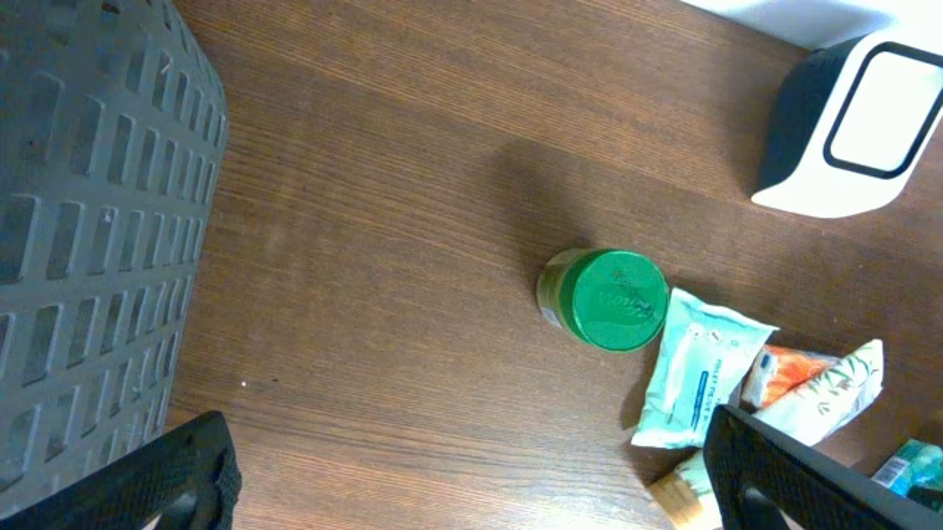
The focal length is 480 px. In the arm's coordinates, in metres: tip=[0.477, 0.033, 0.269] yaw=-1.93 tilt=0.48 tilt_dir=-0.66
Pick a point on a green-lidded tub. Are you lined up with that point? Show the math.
Green-lidded tub: at (600, 286)
Where the gripper would land: (417, 309)
Offset right in the picture ~ 0.110 m
Offset up in the picture ~ 0.022 m
Picture right, in the arm's axes = (cos(yaw), sin(yaw)) = (cos(-1.93), sin(-1.93)) = (-0.352, -0.936)
Picture up, in the arm's axes = (-sin(yaw), cos(yaw)) = (0.936, -0.352)
Move = offset right * picture right + offset up * picture up = 0.110 * (-0.352, -0.936) + 0.022 * (0.936, -0.352) = (-0.018, -0.111) m
Target = tip + move = (0.477, 0.033) + (-0.018, -0.111) = (0.459, -0.078) m
Length of the move = sqrt((-0.018)**2 + (-0.111)**2) = 0.112 m
Lined up (within 0.02 m)? 0.112 >= 0.02, so no
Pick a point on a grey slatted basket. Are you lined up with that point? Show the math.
Grey slatted basket: at (112, 100)
Where the gripper would land: (417, 309)
Offset right in the picture ~ -0.121 m
Offset up in the picture ~ 0.095 m
Picture right, in the arm's axes = (cos(yaw), sin(yaw)) = (cos(-1.93), sin(-1.93)) = (-0.352, -0.936)
Picture up, in the arm's axes = (-sin(yaw), cos(yaw)) = (0.936, -0.352)
Move = offset right * picture right + offset up * picture up = -0.121 * (-0.352, -0.936) + 0.095 * (0.936, -0.352) = (0.132, 0.080) m
Target = tip + move = (0.477, 0.033) + (0.132, 0.080) = (0.609, 0.113) m
Length of the move = sqrt(0.132**2 + 0.080**2) = 0.154 m
Lined up (within 0.02 m)? 0.154 >= 0.02, so no
